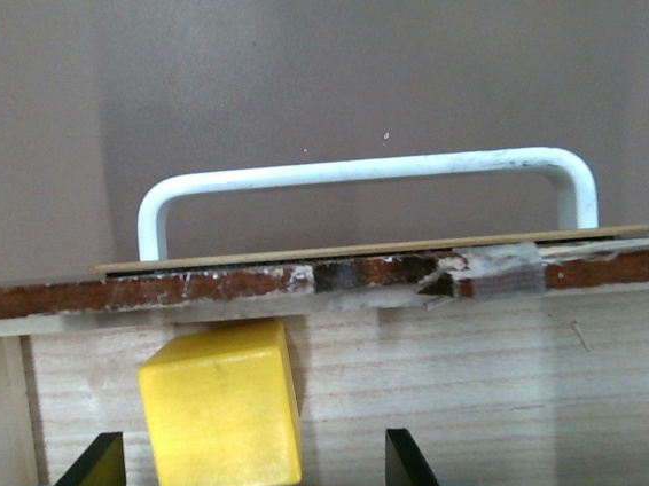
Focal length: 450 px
Counting the handle located at <558, 165> and the yellow block located at <217, 389>, how many lie further right in the image than the yellow block located at <217, 389>: none or one? one
Is it wrong to say the handle located at <558, 165> isn't to the left of the yellow block located at <217, 389>? no
Trimming the picture strip by strip from its top, does the yellow block located at <217, 389> survive longer than the handle located at <558, 165>? yes
